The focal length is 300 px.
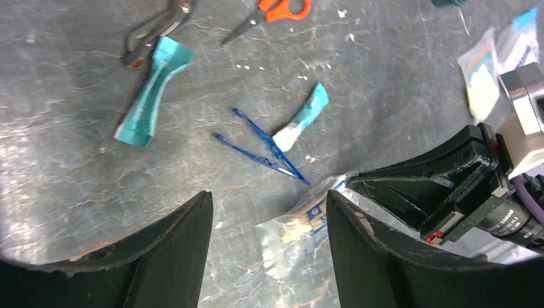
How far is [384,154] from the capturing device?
1.166ft

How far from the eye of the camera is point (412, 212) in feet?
0.932

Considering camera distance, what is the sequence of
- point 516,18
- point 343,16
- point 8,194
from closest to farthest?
point 8,194 < point 343,16 < point 516,18

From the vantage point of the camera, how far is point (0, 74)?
0.159m

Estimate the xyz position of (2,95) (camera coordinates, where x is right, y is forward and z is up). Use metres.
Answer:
(-0.148, 0.161, 0.032)

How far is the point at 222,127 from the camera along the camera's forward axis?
9.28 inches

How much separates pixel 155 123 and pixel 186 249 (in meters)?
0.125

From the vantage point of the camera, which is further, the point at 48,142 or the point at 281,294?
the point at 281,294

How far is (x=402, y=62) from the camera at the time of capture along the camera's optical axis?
0.347 metres

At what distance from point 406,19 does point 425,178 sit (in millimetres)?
195

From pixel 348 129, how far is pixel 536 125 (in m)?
0.152

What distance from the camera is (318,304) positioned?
33.3cm

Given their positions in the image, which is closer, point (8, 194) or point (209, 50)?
point (8, 194)

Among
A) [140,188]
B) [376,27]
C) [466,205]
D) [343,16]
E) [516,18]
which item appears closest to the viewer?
[140,188]

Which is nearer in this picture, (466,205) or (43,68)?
(43,68)

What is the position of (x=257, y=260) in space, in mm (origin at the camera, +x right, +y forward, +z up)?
(-13, 276, -100)

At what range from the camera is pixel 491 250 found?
1.825ft

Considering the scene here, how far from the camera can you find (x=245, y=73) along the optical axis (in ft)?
0.785

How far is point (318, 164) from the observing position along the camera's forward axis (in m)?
0.300

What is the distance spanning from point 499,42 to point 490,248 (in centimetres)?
37.0

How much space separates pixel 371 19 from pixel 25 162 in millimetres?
318

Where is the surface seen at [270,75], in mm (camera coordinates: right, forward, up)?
(-1, 252, 67)

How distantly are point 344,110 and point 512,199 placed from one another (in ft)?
0.526
